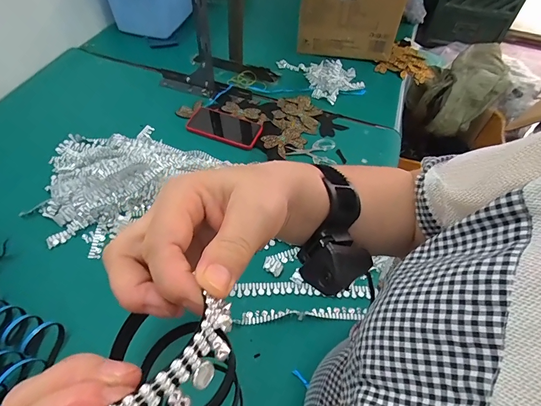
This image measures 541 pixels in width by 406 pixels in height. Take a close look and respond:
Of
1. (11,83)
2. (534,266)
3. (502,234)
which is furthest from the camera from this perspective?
(11,83)

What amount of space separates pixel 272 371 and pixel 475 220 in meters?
0.384

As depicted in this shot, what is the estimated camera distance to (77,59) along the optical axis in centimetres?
91.2

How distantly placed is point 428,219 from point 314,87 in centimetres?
67.0

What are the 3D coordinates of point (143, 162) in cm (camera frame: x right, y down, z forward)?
(-23.8, -7.6, 64.3)

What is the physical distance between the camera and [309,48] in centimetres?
100.2

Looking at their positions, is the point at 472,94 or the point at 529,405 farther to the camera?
the point at 472,94

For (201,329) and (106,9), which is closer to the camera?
(201,329)

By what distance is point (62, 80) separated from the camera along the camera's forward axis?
899 mm

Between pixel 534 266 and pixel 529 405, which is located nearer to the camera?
pixel 529 405

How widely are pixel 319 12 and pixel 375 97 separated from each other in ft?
0.895

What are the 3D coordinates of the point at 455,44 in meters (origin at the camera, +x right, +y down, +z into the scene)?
(1.112, -0.951, 2.061)

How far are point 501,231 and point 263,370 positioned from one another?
0.394m

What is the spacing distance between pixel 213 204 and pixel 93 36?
1098mm

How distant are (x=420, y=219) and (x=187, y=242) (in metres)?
0.228

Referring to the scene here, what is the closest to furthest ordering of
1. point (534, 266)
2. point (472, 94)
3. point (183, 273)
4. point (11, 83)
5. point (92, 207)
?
1. point (183, 273)
2. point (534, 266)
3. point (92, 207)
4. point (11, 83)
5. point (472, 94)

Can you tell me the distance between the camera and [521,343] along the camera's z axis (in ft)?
0.601

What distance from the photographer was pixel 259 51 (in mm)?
1401

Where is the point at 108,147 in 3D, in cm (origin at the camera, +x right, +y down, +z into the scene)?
(-32.7, -11.1, 69.2)

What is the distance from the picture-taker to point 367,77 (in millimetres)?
938

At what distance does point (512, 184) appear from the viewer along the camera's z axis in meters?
0.233

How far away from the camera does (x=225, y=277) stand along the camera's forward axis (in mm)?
156

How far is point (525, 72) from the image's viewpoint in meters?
1.379
